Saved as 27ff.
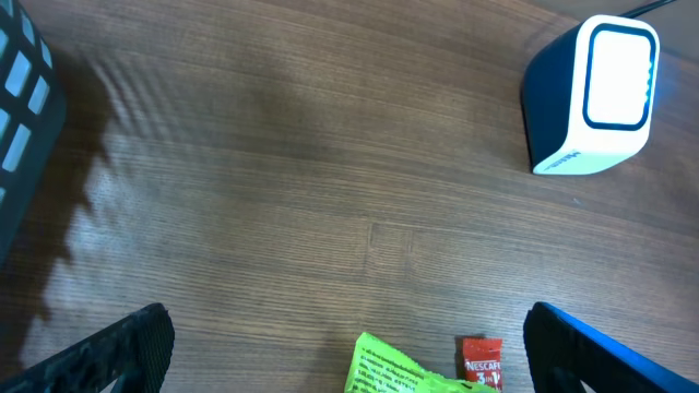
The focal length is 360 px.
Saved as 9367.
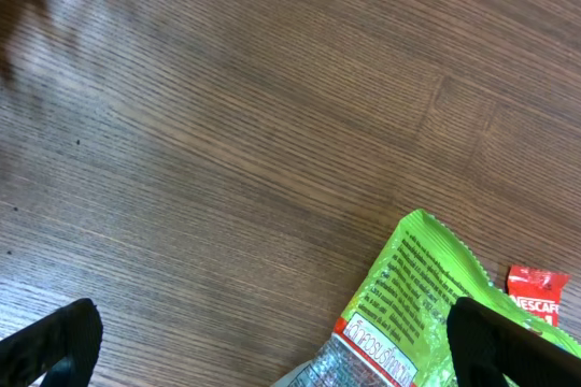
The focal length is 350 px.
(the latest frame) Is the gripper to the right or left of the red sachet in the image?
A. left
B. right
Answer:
A
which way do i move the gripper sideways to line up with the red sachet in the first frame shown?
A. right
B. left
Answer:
A
